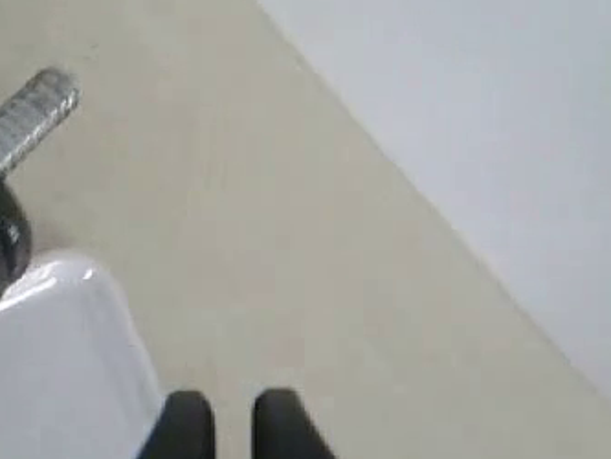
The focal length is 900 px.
### Give me the depth of the point at (547,353).
70.8 centimetres

### Compare the point at (549,278) with the point at (562,158): which one is closer to the camera?
The point at (562,158)

### The point at (142,76) or the point at (433,335): which one is farther away from the camera?
The point at (433,335)

### The point at (503,351) or the point at (263,105): which one is farther away from the camera?
The point at (503,351)

### Compute the norm of the vector from the point at (433,335) to the point at (142,76).
26.9 centimetres

